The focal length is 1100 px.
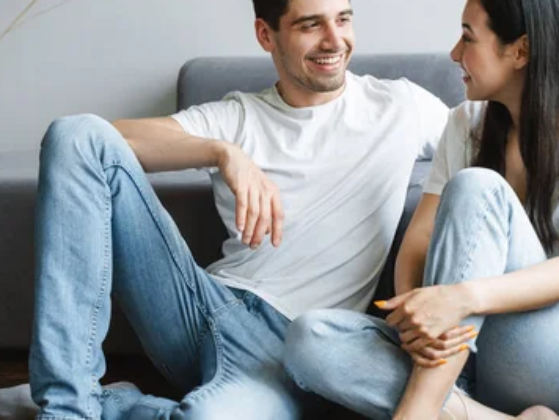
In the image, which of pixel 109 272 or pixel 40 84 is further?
pixel 40 84

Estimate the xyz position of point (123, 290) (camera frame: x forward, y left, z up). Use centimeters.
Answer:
(194, 27, -14)

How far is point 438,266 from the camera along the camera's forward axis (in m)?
1.73

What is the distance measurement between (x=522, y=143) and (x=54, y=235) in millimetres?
806

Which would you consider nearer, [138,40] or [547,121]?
[547,121]

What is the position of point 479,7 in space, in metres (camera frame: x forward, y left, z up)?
(1.87, -0.34, 0.35)

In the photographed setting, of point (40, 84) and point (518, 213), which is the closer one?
point (518, 213)

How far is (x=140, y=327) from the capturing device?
1.97m

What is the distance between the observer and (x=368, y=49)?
10.7 ft

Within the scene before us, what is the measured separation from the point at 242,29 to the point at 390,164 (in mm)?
1501

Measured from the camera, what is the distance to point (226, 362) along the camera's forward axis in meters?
1.87

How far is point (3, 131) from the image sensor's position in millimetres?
3781

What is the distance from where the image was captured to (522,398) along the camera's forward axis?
1821 millimetres

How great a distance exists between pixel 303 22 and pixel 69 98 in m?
1.80

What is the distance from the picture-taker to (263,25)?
2.12 m

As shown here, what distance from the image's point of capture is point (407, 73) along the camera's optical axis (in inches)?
114

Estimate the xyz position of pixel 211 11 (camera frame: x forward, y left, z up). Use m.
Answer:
(3.46, 0.21, 0.61)

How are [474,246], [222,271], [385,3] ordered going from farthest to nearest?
1. [385,3]
2. [222,271]
3. [474,246]

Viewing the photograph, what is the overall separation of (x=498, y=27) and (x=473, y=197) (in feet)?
1.08

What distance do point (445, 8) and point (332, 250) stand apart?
1.40 m

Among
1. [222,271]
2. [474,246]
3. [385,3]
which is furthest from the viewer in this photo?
[385,3]

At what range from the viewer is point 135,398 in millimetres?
1935

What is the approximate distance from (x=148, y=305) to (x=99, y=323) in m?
0.09
